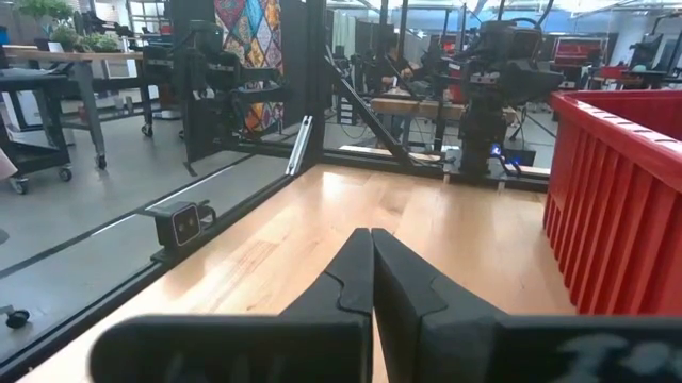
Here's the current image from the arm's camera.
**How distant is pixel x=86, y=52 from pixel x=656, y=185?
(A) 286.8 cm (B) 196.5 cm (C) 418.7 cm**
C

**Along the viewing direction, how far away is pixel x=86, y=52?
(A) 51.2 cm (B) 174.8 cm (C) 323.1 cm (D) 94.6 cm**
C

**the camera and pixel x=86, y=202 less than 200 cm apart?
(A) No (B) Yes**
A

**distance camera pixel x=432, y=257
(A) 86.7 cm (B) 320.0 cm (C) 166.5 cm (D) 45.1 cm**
D

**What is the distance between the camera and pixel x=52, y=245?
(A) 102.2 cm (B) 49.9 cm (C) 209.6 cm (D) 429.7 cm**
C

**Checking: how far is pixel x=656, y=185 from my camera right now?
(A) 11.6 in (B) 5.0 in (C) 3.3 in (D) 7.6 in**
D

